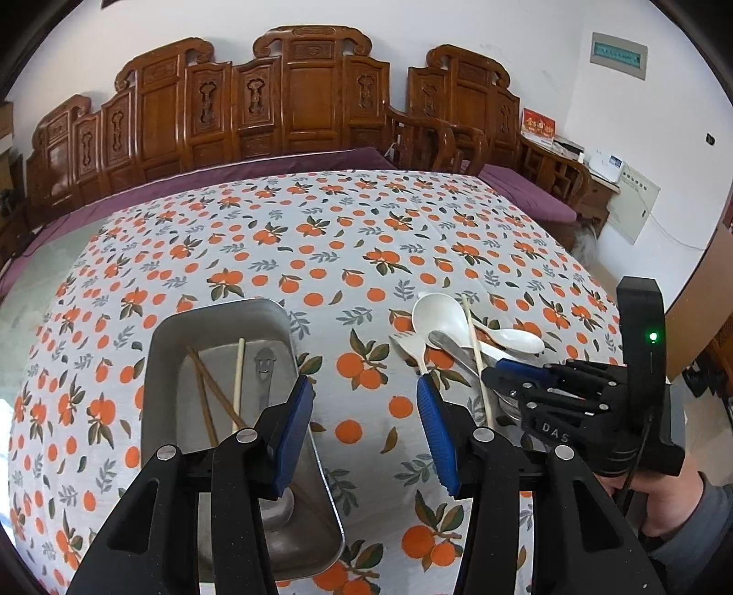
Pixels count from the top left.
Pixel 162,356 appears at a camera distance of 0.196 meters.
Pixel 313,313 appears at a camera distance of 0.294 meters.
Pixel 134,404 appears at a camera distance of 0.191 meters.
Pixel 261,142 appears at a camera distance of 0.999 meters.
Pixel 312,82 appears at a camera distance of 0.909 meters.
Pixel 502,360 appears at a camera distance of 0.224 meters.
